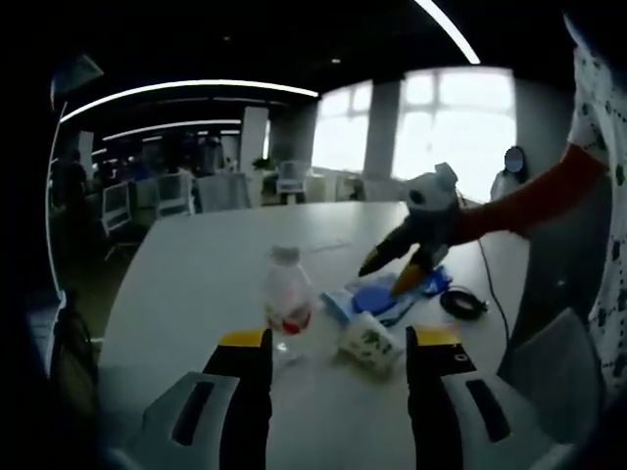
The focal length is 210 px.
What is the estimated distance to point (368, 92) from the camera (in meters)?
2.90

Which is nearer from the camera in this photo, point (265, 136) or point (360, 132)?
point (360, 132)

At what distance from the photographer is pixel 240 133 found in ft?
15.81

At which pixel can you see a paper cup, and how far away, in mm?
[368, 343], 251 mm

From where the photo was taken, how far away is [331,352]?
29.2 cm

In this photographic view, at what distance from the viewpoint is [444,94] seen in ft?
6.36

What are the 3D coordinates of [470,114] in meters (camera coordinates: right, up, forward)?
(1.664, 1.544, 1.752)

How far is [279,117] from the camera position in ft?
18.01

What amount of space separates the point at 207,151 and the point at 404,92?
2897mm

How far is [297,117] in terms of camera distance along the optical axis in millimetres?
4749

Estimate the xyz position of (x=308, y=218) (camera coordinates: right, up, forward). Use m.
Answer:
(-0.116, 0.105, 0.950)

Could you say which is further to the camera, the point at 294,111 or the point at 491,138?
the point at 294,111

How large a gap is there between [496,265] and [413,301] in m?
0.53

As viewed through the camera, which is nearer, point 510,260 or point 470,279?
point 470,279

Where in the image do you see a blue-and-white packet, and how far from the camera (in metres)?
(377,298), 0.420 metres

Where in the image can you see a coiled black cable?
(463,303)

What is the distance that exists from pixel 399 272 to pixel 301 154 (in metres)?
4.91

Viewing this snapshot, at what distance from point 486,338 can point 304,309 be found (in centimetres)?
37.5

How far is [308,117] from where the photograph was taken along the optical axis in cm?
436.6

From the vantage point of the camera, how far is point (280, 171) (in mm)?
2988
